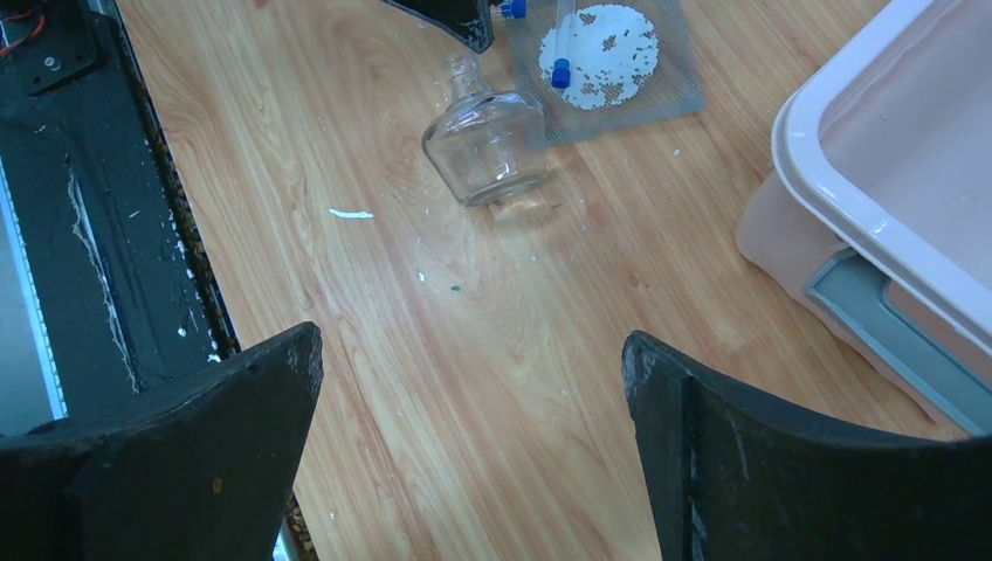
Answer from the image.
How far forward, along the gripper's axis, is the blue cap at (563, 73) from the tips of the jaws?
250 mm.
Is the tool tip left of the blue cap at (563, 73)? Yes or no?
Yes.
